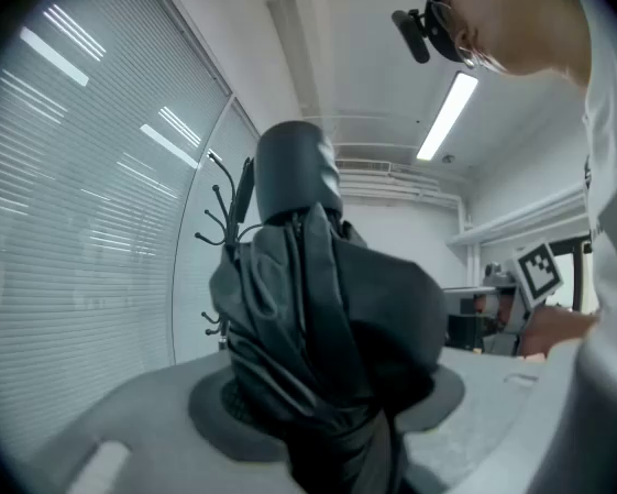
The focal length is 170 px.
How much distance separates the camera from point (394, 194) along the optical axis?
9.189 ft

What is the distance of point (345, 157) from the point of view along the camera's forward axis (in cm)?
288.3

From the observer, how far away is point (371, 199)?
320.3 centimetres

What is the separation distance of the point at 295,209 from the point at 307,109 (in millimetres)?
2953

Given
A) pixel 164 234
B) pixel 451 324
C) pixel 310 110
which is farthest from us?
pixel 310 110

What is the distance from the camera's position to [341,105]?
6.417 ft

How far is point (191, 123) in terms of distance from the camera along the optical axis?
722 mm

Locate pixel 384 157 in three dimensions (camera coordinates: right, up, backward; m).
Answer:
(1.398, 1.695, -2.754)

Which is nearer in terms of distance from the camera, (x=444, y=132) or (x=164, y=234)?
(x=164, y=234)

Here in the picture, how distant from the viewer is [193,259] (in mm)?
869

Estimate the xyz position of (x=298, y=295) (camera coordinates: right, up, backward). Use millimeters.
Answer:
(-4, -19, -64)

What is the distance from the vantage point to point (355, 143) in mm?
2285

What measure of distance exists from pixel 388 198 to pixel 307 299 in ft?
11.862

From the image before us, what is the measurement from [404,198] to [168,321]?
3583mm

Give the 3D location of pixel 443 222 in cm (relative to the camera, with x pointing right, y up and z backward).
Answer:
(271.4, 53.1, -275.9)

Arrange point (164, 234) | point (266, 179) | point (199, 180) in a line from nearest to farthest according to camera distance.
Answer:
point (266, 179) → point (164, 234) → point (199, 180)

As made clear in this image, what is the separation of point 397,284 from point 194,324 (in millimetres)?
1177

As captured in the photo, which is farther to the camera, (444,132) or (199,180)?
(444,132)

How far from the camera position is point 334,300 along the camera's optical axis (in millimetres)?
60

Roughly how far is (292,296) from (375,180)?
3122 millimetres

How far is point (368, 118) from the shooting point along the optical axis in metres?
2.053

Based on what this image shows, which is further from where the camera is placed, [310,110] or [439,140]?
[310,110]

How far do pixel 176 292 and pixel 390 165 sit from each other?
310.8cm
